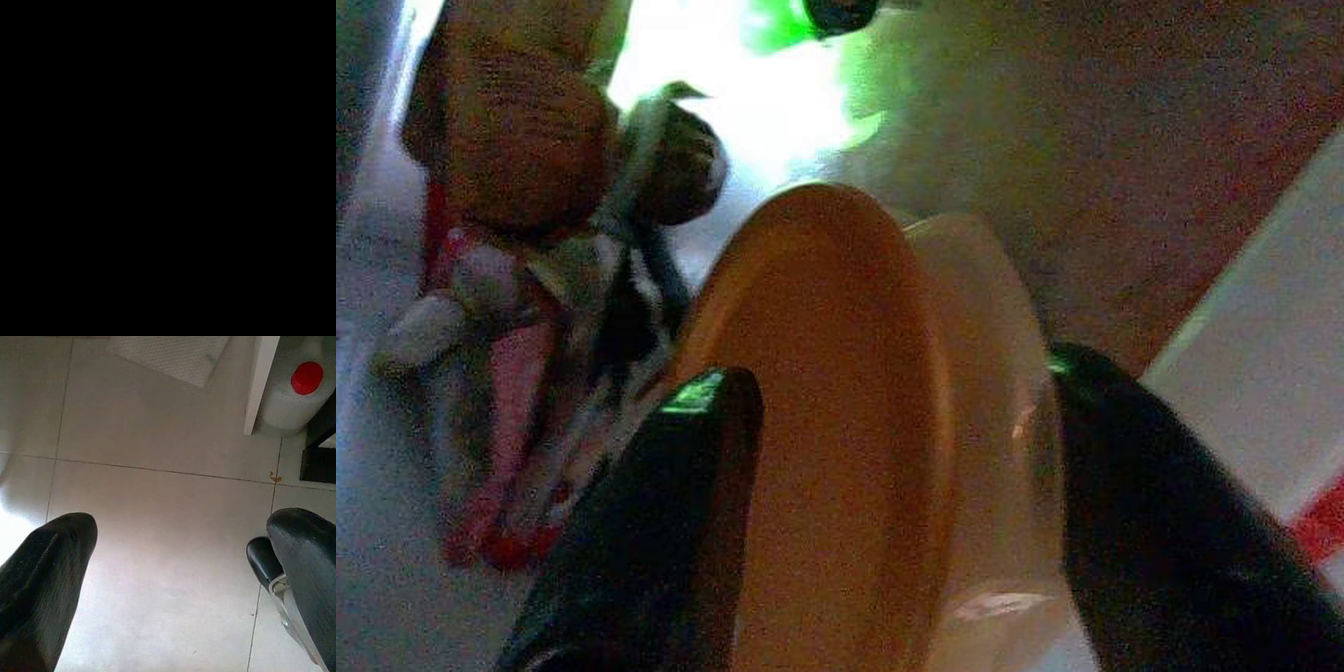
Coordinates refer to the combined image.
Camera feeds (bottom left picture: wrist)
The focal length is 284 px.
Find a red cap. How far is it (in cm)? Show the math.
Position in the image: (304, 385)
Edges: (294, 372), (320, 384)
Apparent size = √((320 − 294)² + (384 − 372)²) = 29 px
Actual size ≈ 4.2 cm
Depth = focal length × actual size ÷ apparent size = 284 × 4.2 ÷ 29 = 41.1 cm
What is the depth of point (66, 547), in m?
0.072
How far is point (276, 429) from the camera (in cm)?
54.7
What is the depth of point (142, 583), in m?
0.653
